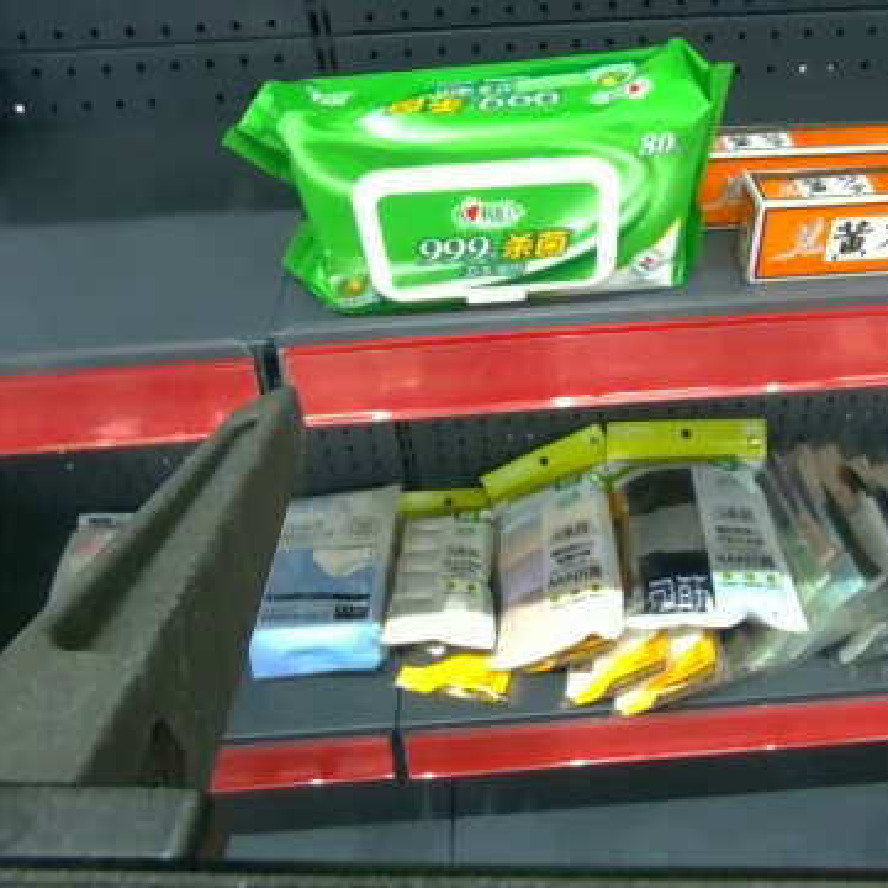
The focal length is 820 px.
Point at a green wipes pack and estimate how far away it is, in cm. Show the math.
Pixel: (492, 176)
Opposite edges: (301, 201), (705, 159)
Span in the image = √((705 - 301)² + (201 - 159)²) = 406 px
Real span ≈ 17.5 cm
Distance = focal length × real span / span in the image = 820 × 17.5 / 406 = 35.3 cm
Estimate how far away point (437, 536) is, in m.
0.778
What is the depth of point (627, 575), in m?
0.712
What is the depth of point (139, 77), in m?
0.585
